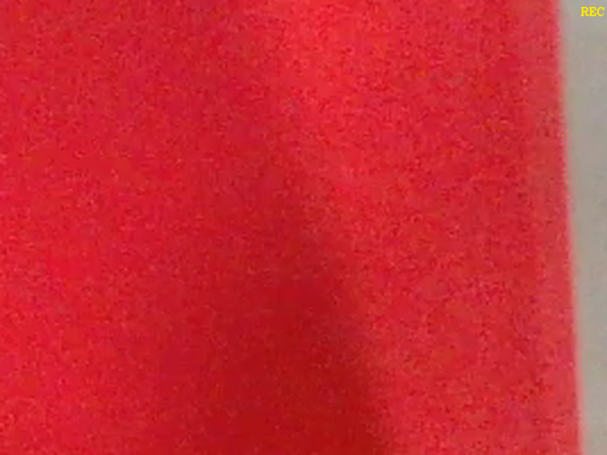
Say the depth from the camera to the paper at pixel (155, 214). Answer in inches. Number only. 2.9
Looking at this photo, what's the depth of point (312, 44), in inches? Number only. 2.5
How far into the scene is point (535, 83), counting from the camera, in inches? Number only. 2.2
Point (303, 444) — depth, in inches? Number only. 2.8
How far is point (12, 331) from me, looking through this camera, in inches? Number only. 3.4
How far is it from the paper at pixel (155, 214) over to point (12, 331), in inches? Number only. 0.9
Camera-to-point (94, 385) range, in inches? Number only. 3.2
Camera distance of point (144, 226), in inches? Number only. 3.0
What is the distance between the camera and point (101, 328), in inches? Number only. 3.2
